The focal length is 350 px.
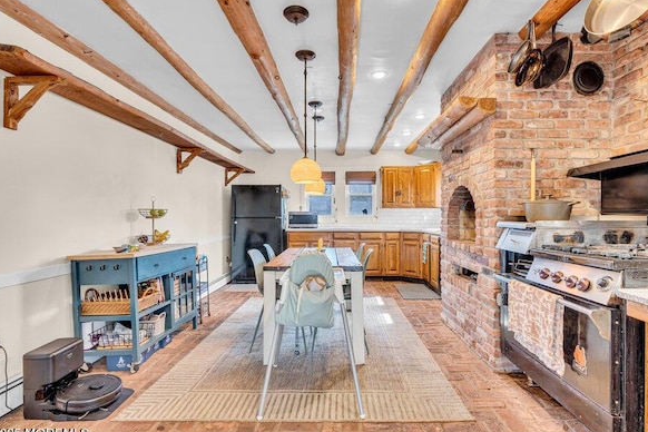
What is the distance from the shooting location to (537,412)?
2.05m

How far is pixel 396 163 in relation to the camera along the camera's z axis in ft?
22.5

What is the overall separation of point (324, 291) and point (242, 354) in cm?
135

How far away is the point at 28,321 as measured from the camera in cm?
234

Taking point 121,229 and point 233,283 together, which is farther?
point 233,283

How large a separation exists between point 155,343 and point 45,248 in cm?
113

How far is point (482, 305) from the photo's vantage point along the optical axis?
2.79 metres

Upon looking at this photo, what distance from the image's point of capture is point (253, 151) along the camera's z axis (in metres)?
6.97

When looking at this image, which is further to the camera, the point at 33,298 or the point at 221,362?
the point at 221,362

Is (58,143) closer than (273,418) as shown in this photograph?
No

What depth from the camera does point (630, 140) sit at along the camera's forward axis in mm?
2368

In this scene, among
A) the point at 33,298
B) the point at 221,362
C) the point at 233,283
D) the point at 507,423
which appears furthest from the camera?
the point at 233,283

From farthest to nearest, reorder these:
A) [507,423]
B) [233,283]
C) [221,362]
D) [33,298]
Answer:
1. [233,283]
2. [221,362]
3. [33,298]
4. [507,423]

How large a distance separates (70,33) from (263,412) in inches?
110

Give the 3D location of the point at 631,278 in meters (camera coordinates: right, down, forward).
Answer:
(1.35, 0.28, 1.50)

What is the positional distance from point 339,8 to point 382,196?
471cm

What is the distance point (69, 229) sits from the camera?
8.84 ft

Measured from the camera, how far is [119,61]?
9.53 ft

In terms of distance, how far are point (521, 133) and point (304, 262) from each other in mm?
1885

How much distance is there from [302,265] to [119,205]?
2168mm

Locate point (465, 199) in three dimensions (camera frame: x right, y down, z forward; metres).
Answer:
(1.51, -0.17, 3.69)

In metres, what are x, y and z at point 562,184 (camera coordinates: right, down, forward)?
(1.79, -0.24, 2.59)

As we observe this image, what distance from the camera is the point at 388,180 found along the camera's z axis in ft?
21.5
